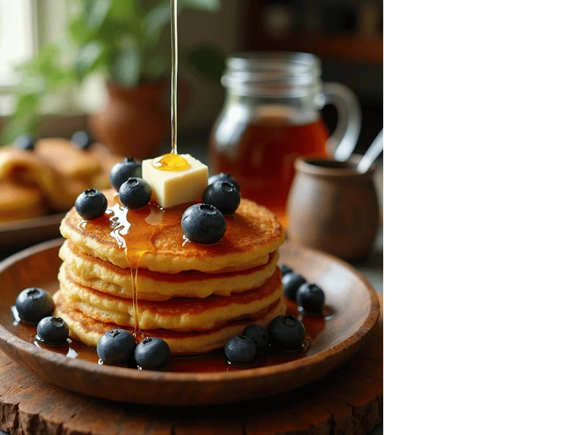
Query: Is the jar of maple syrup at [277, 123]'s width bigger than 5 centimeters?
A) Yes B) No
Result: A
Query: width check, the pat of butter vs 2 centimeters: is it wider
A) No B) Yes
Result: B
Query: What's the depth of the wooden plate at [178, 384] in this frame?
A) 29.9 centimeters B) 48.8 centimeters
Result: B
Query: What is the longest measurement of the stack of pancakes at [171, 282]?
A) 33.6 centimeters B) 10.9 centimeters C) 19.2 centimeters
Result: B
